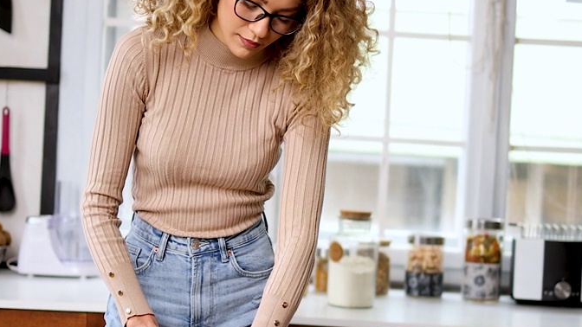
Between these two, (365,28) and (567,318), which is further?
(567,318)

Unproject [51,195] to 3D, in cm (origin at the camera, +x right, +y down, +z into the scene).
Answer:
(-82, 11, 339)

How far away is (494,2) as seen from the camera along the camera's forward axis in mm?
3375

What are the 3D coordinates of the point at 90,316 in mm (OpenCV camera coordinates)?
(-556, 424, 2718)

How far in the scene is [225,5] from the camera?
1.91m

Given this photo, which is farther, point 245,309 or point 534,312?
point 534,312

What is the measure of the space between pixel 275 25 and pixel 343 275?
3.94ft

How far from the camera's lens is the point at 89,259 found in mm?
3216

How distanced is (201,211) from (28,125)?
1.59 meters

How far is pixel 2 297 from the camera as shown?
273 centimetres

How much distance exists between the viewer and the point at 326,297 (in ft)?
10.3

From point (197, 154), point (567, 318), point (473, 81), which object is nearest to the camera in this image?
point (197, 154)

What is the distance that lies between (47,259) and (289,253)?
1.48 meters

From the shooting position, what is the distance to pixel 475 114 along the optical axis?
3.42m

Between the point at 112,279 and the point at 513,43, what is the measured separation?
1969mm

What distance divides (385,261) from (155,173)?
4.52 feet

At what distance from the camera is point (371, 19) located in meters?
3.40

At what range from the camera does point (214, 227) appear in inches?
79.6

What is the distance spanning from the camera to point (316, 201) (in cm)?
200

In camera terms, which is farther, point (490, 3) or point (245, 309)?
point (490, 3)

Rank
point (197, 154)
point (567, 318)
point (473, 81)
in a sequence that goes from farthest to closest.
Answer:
point (473, 81), point (567, 318), point (197, 154)

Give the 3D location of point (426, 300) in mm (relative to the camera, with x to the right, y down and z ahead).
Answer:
(438, 443, 3157)

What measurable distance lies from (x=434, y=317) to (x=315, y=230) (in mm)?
974
